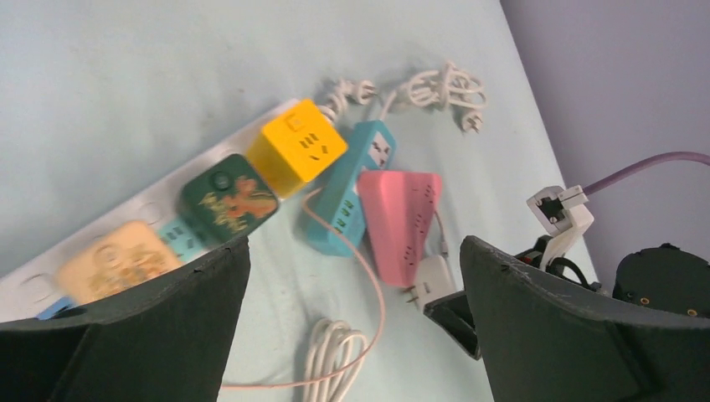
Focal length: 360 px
Would moving the gripper left in the camera's view bring it closer to the plug at pixel 431,280?

no

If a tool sits on the right side of the plug at pixel 431,280 in the camera's view and pushes it sideways, will the plug at pixel 431,280 move away from the gripper?

no

